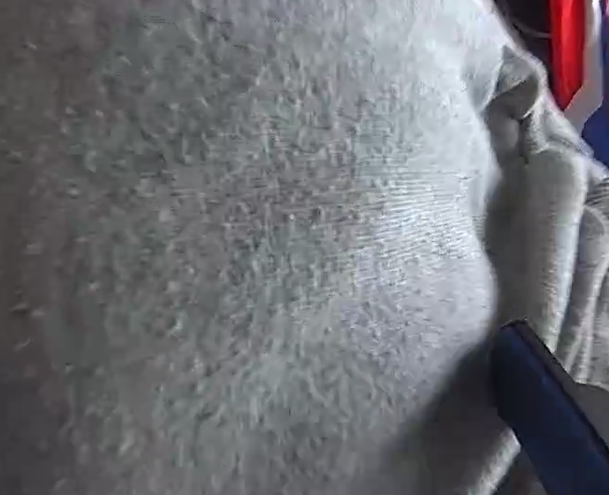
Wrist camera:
1. In this picture, how far from the camera is pixel (163, 333) (mm)? No need to be exact. Use a full sentence.
The z-distance from the camera to pixel (163, 333) is 74 mm.
2. How far is pixel (466, 354) from where the picture was taken (mm)? No need to be exact. Use a full sentence.
Seen from the camera, pixel (466, 354) lies at a depth of 111 mm.
3. When you look at this photo, can you tell me which of the two, pixel (143, 183) or pixel (520, 353), is positioned farther away from the camera that took it? Use a full sentence.
When pixel (143, 183) and pixel (520, 353) are compared by camera distance, the farther is pixel (520, 353).
4. distance from camera to pixel (60, 294) (mm)? No need to be exact. Use a full sentence.
In camera coordinates, pixel (60, 294) has a depth of 68 mm.
5. What is the distance between the camera and pixel (182, 21) (mm)? No need to be exact. Use a full sentence.
The range from the camera to pixel (182, 21) is 79 mm.
